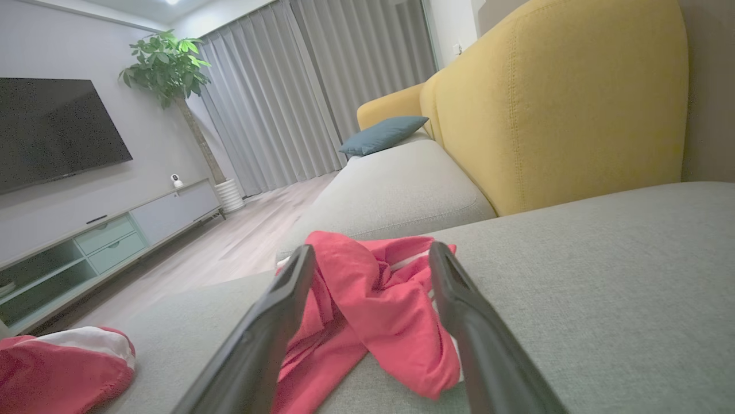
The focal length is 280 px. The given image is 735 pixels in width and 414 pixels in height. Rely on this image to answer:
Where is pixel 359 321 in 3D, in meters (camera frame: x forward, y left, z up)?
(0.224, 0.007, -0.072)

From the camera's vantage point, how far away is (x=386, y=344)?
0.22m

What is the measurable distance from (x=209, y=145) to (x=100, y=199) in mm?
1557

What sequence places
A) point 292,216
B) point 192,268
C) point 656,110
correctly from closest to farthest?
point 656,110
point 192,268
point 292,216

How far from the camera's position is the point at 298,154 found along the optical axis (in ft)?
12.66

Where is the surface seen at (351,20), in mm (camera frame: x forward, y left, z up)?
(3208, 189, 2410)

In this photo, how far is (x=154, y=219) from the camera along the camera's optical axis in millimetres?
2304

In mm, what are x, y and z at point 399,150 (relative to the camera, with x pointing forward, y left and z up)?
(1396, -157, 392)

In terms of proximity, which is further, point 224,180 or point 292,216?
point 224,180

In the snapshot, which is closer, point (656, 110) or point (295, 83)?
point (656, 110)

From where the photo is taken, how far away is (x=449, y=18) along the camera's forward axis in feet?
6.68

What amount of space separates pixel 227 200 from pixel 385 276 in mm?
3551

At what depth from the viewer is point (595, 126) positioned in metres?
0.46

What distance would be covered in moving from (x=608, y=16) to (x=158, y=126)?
146.34 inches

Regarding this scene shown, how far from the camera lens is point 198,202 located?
281.7 cm

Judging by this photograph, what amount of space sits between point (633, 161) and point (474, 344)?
0.61 metres

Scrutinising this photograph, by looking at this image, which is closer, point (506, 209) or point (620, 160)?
point (620, 160)

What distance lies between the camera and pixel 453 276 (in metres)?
0.09

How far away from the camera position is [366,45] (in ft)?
10.80

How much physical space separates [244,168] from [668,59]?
4301mm

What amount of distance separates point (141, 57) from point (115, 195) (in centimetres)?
149.2

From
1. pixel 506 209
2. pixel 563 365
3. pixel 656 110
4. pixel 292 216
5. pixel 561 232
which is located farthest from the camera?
pixel 292 216

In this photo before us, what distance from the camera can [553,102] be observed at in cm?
45.6
